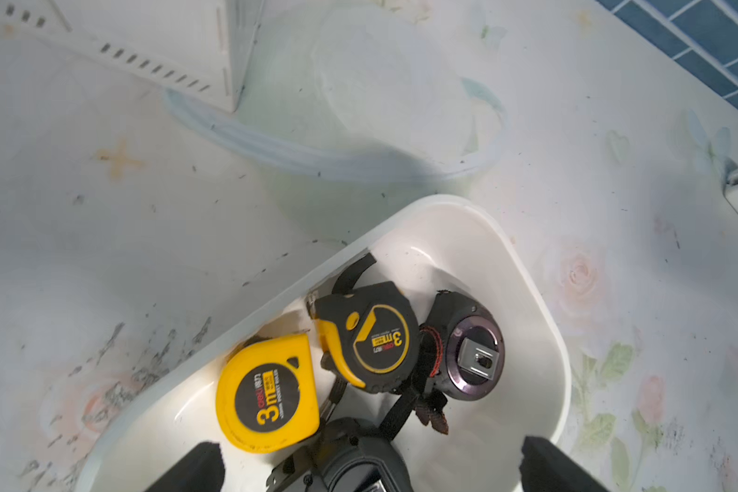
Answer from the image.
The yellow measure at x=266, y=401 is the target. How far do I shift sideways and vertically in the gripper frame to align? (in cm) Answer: left 5.8 and down 5.5
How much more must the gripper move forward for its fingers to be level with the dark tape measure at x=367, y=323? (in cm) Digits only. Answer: 9.5
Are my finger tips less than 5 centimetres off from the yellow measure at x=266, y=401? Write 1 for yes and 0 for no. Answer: 0
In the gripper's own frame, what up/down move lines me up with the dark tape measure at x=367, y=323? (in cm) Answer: down 2.8
